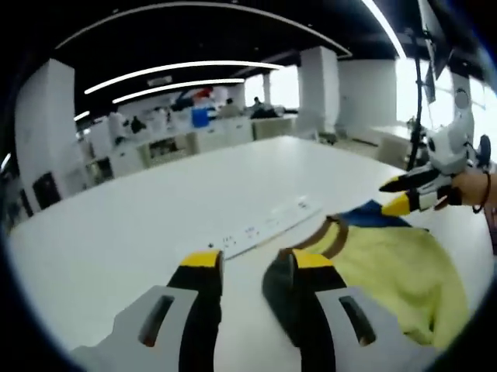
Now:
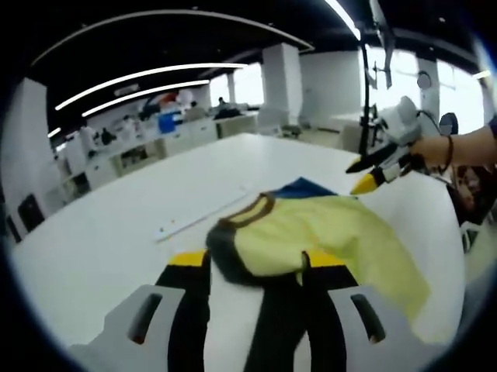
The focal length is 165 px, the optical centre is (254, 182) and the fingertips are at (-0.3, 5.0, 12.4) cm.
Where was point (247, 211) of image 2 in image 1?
[316, 242]
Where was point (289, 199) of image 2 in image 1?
[363, 228]
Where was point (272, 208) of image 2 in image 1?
[346, 239]
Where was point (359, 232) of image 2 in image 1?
[435, 275]
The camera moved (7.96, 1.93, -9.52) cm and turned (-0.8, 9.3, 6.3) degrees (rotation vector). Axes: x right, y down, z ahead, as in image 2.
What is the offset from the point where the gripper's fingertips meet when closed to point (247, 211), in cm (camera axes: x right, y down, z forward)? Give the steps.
Same point in image 1: (316, 242)
Lens distortion: too large to triangulate
Estimated depth ≈ 33.5 cm
Right of the camera ≈ -1.5 cm
Down from the camera ≈ 6.1 cm
From the fingertips = (right, down, depth) − fingertips = (-1.5, 6.1, 33.5) − (-0.3, 5.0, 12.4) = (-1.2, 1.1, 21.1) cm
If I closed now, would that point be between the fingertips? no
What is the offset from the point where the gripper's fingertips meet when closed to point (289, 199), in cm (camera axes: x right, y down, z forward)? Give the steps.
Same point in image 1: (363, 228)
Lens distortion: too large to triangulate
Estimated depth ≈ 35.4 cm
Right of the camera ≈ 7.5 cm
Down from the camera ≈ 3.8 cm
From the fingertips = (right, down, depth) − fingertips = (7.5, 3.8, 35.4) − (-0.3, 5.0, 12.4) = (7.8, -1.2, 23.0) cm
If I closed now, would that point be between the fingertips? no
